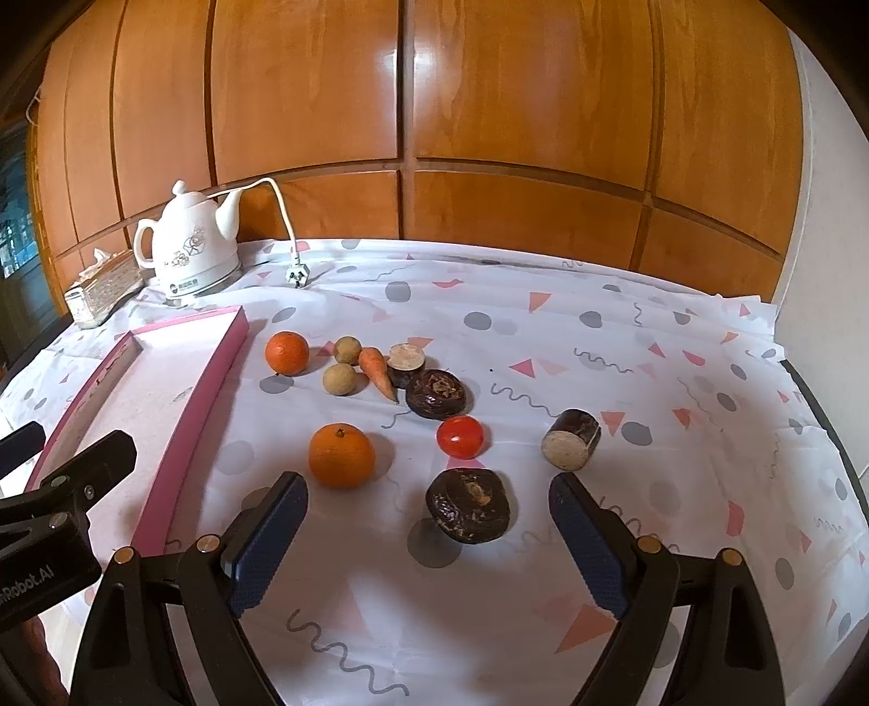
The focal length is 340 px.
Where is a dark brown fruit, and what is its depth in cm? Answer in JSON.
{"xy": [468, 506], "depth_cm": 15.8}
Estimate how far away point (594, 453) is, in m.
0.218
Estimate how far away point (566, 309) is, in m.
0.359
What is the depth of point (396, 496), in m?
0.190
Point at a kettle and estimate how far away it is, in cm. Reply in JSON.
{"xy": [194, 249], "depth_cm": 37.8}
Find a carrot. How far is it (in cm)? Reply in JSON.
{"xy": [372, 361], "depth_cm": 27.1}
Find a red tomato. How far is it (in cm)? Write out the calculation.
Position in the image: (460, 435)
Endpoints: (436, 437), (483, 437)
Size in the image = 483 − 436 = 47 px
True size ≈ 3.0 cm
Depth = focal length × true size / size in the image = 340 × 3.0 / 47 = 21.7 cm
